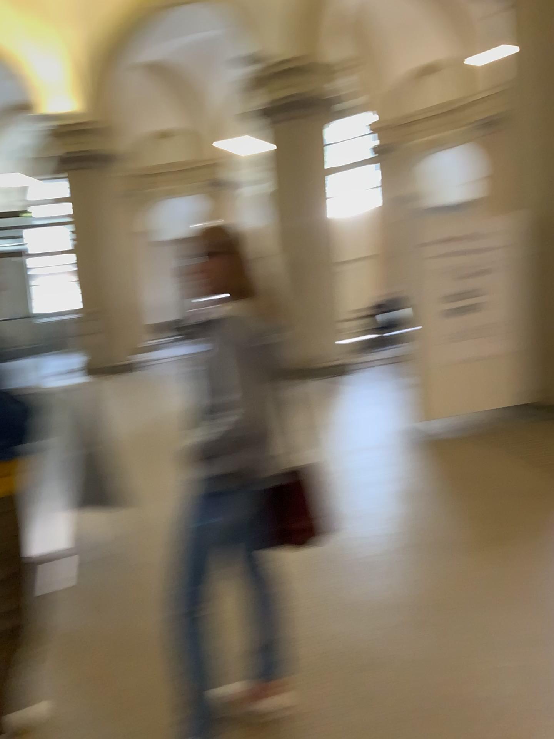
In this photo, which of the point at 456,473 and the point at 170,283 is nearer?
the point at 170,283

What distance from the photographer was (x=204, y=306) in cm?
180

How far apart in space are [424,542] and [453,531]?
8.8 inches

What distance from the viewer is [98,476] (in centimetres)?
420

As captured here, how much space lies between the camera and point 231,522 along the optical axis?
1.95 m

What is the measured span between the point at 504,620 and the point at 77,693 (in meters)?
1.72

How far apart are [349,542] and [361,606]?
715mm

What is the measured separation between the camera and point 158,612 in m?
1.92

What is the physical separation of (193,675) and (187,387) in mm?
883

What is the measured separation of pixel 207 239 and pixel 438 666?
1.76 metres

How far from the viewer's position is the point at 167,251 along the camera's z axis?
194 centimetres

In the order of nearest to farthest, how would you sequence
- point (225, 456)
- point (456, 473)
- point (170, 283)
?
1. point (225, 456)
2. point (170, 283)
3. point (456, 473)

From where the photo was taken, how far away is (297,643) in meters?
2.52

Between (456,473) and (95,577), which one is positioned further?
(456,473)

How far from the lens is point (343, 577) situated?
10.1 ft

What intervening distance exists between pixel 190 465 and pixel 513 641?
61.3 inches

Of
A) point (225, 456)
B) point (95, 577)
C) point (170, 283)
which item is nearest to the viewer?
point (225, 456)

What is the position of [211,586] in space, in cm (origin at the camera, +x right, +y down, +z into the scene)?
(-33, 107, 303)

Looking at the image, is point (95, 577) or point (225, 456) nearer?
point (225, 456)

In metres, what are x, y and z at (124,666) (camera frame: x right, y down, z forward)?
(-0.61, 1.18, 2.44)

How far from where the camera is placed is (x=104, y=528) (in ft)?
13.0

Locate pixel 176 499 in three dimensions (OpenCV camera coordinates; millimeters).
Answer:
(-304, 392, 1836)

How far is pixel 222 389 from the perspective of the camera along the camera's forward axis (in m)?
1.71
